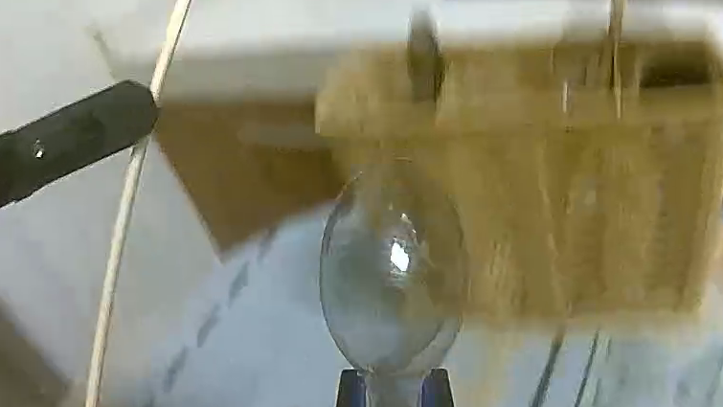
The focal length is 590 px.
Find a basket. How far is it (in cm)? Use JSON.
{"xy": [579, 161], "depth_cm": 22.9}
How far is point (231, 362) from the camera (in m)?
0.36
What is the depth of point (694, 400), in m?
0.26
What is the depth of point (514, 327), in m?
0.32
